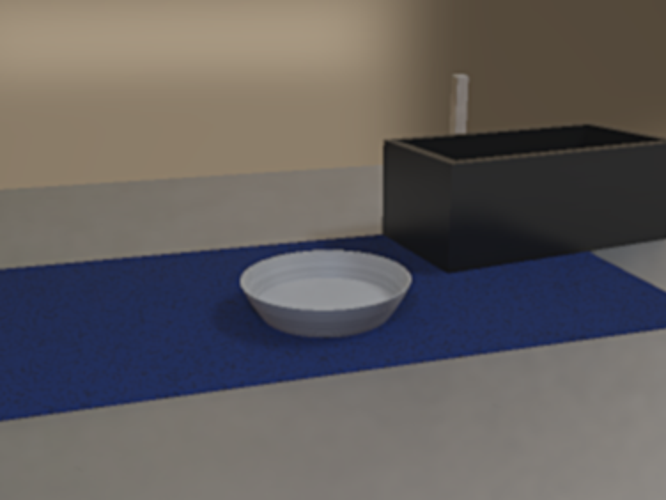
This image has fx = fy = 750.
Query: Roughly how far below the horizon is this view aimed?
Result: 18 degrees.
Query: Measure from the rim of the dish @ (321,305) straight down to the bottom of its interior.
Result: 1.8 centimeters.
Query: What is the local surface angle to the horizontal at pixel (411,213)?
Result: 90 degrees.
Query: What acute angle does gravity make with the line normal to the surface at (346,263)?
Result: 63 degrees.
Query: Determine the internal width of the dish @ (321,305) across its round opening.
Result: 10.9 centimeters.
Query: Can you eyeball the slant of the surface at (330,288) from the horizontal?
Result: 0 degrees.
